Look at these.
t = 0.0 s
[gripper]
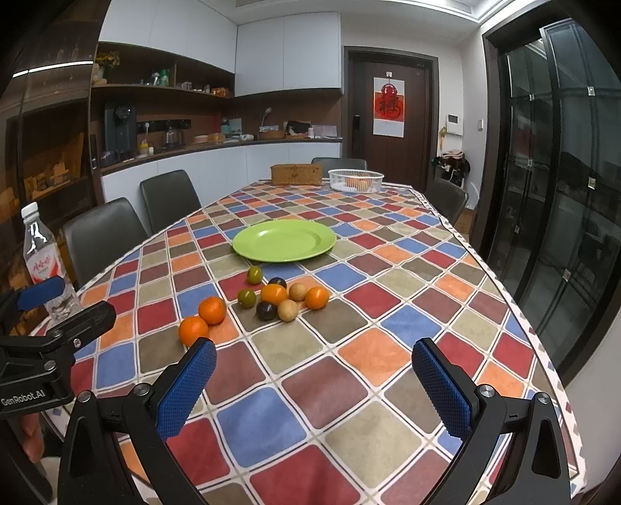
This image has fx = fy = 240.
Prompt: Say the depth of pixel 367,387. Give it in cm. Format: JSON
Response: {"result_cm": 22.4}

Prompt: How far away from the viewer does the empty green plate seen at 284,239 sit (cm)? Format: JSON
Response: {"result_cm": 53.5}

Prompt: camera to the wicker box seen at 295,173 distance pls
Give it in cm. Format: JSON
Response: {"result_cm": 112.7}

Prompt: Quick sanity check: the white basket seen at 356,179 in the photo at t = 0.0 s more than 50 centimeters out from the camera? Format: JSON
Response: {"result": true}

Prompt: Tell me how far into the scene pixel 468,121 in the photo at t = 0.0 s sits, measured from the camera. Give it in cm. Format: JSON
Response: {"result_cm": 165.3}

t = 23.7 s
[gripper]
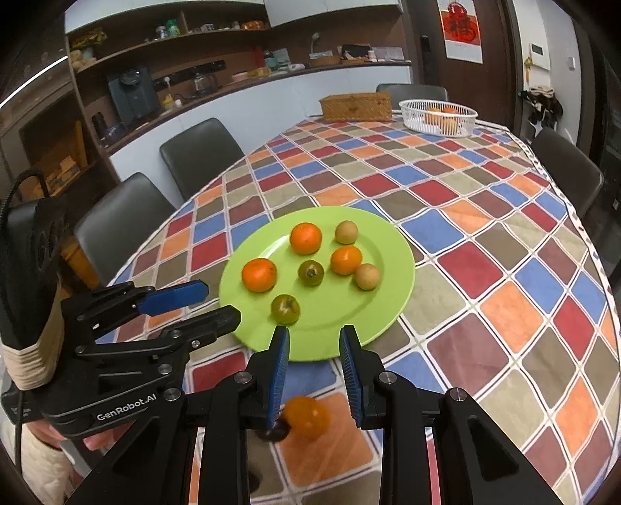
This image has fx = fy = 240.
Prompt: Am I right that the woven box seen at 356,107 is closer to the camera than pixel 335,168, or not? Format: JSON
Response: {"result": false}

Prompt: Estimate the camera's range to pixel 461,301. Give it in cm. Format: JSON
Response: {"result_cm": 21.4}

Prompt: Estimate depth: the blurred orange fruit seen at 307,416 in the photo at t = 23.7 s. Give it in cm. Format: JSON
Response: {"result_cm": 15.1}

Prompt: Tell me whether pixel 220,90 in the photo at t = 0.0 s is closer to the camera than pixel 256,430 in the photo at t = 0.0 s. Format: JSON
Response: {"result": false}

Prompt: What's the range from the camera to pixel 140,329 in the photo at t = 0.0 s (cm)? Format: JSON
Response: {"result_cm": 27.9}

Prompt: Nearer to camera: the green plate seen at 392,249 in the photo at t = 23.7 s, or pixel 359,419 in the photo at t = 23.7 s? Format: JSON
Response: {"result": "pixel 359,419 in the photo at t = 23.7 s"}

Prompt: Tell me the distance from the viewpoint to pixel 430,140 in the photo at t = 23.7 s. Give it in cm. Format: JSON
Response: {"result_cm": 52.7}

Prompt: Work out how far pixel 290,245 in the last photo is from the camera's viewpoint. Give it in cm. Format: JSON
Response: {"result_cm": 31.6}

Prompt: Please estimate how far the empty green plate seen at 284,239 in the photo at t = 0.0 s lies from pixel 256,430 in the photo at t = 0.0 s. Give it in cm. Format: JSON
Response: {"result_cm": 41.5}

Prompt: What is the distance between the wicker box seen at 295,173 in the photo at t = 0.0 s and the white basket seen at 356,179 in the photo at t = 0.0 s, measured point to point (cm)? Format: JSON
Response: {"result_cm": 32.7}

